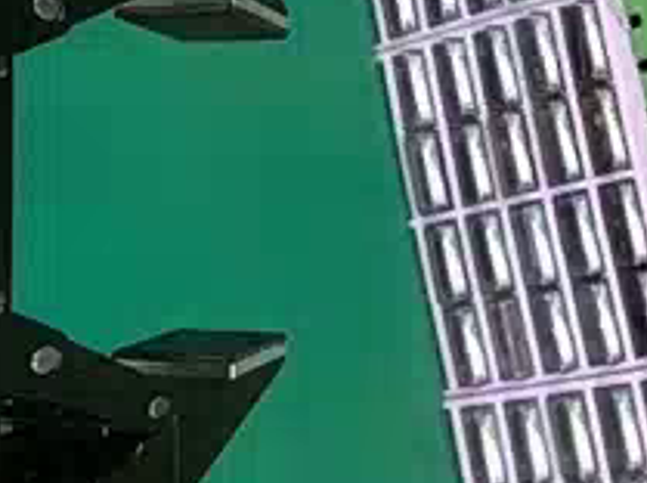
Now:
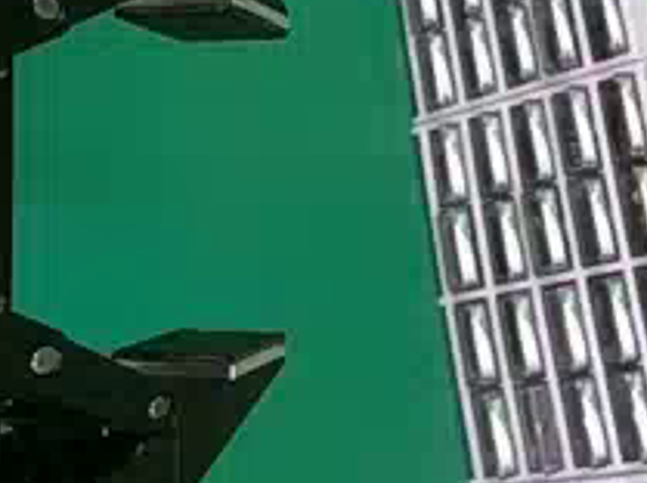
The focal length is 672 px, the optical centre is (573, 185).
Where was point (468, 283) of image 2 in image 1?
[438, 205]
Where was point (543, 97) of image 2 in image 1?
[506, 23]
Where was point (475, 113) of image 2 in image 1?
[438, 39]
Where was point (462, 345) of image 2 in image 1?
[433, 265]
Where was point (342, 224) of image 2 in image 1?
[314, 147]
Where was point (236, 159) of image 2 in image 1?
[212, 79]
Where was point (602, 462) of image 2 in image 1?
[570, 367]
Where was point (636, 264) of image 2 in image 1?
[599, 183]
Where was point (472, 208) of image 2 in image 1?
[439, 133]
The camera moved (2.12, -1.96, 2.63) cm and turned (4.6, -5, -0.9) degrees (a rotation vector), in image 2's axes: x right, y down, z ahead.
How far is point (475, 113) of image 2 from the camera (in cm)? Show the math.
In image 1: (438, 39)
Lens distortion: small
Without the rotation = (438, 39) rotated by (-4.6, 5, 0.9) degrees = (501, 95)
Disparity in x = 501 - 475 = 26 px
Pixels from centre = 501 - 573 = -72 px
Depth = (focal length * move right - pixels from centre * move ahead) / disparity = (672 * 2.12 - (-72) * 2.63) / 26 = (1424.64 - (-189.36)) / 26 = 1614 / 26 = 62.1 cm
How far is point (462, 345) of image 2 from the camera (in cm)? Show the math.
In image 1: (433, 265)
Lens distortion: small
Without the rotation = (433, 265) rotated by (-4.6, 5, 0.9) degrees = (490, 317)
Disparity in x = 490 - 462 = 28 px
Pixels from centre = 490 - 573 = -83 px
Depth = (focal length * move right - pixels from centre * move ahead) / disparity = (672 * 2.12 - (-83) * 2.63) / 28 = (1424.64 - (-218.29)) / 28 = 1642.93 / 28 = 58.7 cm
